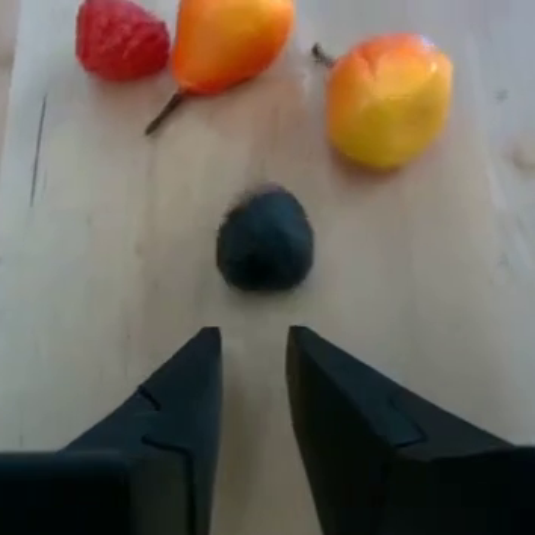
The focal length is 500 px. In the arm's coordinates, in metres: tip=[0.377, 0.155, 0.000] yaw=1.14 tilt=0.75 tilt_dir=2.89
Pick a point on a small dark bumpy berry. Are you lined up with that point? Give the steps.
Small dark bumpy berry: at (266, 236)
Spot straight below the gripper: (268, 358)
Error right in the picture ≈ 0.001 m
Error up in the picture ≈ 0.024 m
Picture right, in the arm's axes = (cos(yaw), sin(yaw)) = (cos(1.14), sin(1.14)) = (0.418, 0.909)
Picture up, in the arm's axes = (-sin(yaw), cos(yaw)) = (-0.909, 0.418)
Move = error right × picture right + error up × picture up = 0.001 × (0.418, 0.909) + 0.024 × (-0.909, 0.418) = (-0.021, 0.011) m
Goal = tip + move = (0.377, 0.155) + (-0.021, 0.011) = (0.356, 0.166) m
Length of the move = √((-0.021)² + 0.011²) = 0.024 m
Lined up (within 0.02 m)? 0.024 ≥ 0.02, so no
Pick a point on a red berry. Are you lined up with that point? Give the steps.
Red berry: at (121, 32)
Spot straight below the gripper: (268, 358)
Error right in the picture ≈ -0.036 m
Error up in the picture ≈ 0.085 m
Picture right, in the arm's axes = (cos(yaw), sin(yaw)) = (cos(1.14), sin(1.14)) = (0.418, 0.909)
Picture up, in the arm's axes = (-sin(yaw), cos(yaw)) = (-0.909, 0.418)
Move = error right × picture right + error up × picture up = -0.036 × (0.418, 0.909) + 0.085 × (-0.909, 0.418) = (-0.092, 0.003) m
Goal = tip + move = (0.377, 0.155) + (-0.092, 0.003) = (0.285, 0.158) m
Length of the move = √((-0.092)² + 0.003²) = 0.092 m
Lined up (within 0.02 m)? 0.092 ≥ 0.02, so no
